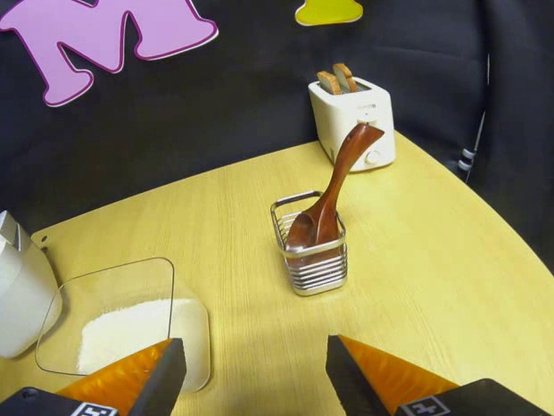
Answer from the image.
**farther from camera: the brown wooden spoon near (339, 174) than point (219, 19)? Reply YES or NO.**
NO.

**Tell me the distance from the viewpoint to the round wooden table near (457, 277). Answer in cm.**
31.7

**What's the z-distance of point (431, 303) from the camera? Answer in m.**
0.299

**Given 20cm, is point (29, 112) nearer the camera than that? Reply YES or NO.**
NO.

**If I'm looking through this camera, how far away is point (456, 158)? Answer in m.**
0.695

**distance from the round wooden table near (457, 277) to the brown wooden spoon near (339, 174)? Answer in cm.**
22.5

